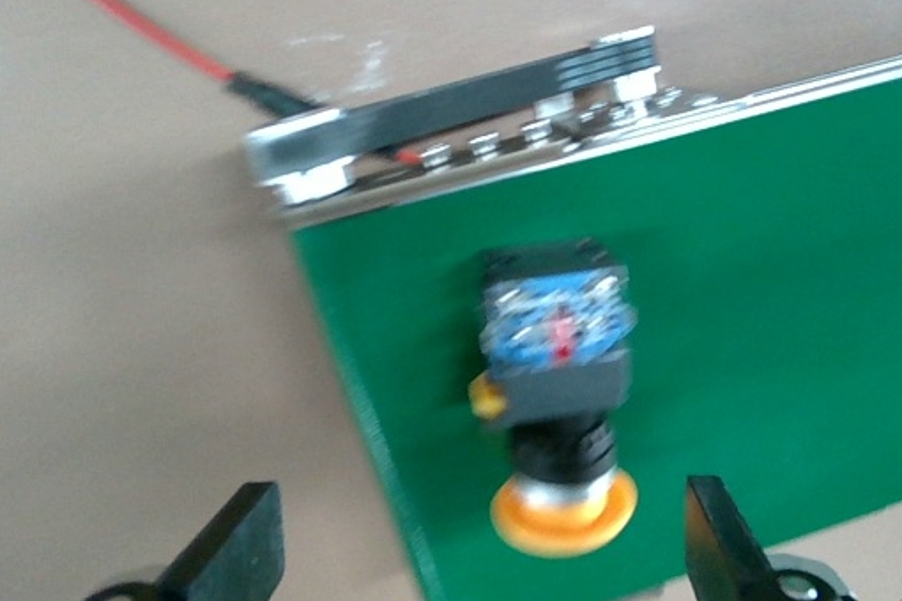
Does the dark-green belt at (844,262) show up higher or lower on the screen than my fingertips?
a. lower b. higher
b
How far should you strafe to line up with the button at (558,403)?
0.017m to the right.
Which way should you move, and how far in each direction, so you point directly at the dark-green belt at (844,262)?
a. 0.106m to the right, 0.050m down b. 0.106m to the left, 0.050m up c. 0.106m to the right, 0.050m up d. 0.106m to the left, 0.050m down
c
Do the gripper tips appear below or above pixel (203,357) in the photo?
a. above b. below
b
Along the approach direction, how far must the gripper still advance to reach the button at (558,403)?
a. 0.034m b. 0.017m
b
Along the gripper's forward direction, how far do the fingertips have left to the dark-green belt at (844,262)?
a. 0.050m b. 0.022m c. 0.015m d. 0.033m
a
